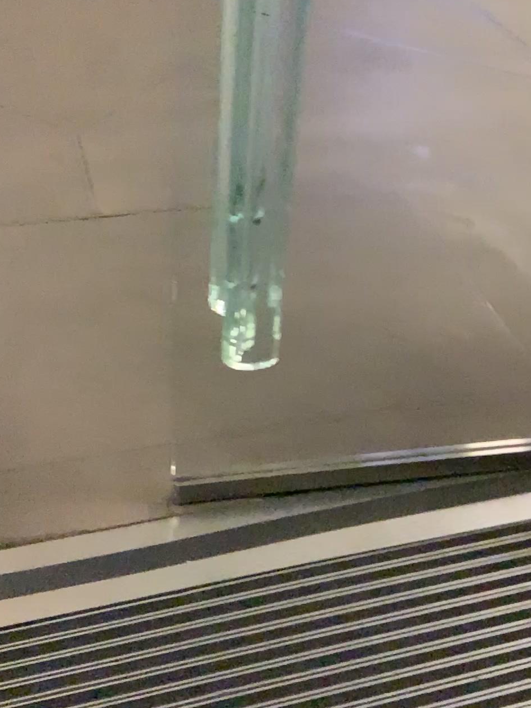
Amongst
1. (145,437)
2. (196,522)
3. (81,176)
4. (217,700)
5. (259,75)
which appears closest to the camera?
(259,75)

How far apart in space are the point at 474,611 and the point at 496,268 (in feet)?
3.42

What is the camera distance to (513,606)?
1.61 meters

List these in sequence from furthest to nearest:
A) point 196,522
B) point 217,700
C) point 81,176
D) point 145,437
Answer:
1. point 81,176
2. point 145,437
3. point 196,522
4. point 217,700

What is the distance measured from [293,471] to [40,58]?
2057 millimetres

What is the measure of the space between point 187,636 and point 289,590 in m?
0.19

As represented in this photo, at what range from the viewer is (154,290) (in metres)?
2.20

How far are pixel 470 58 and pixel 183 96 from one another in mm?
1164

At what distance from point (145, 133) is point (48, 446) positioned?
131 cm

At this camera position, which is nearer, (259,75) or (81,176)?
(259,75)

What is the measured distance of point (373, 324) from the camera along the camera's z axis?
7.07ft

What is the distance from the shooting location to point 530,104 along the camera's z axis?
3.10 metres

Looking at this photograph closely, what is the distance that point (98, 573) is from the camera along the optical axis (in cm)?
159

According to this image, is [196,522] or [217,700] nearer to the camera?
[217,700]

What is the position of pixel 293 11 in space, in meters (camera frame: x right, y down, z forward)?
(0.04, -0.46, 1.18)

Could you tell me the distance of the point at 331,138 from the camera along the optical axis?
9.29 feet

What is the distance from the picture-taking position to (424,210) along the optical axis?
255 centimetres

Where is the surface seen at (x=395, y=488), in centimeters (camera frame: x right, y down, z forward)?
(25, 26, 178)

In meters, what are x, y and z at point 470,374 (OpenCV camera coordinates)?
(0.46, 0.05, 2.05)

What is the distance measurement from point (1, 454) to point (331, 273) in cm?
95

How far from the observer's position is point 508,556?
168cm

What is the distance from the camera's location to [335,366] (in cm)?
203

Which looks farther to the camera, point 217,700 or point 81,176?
point 81,176
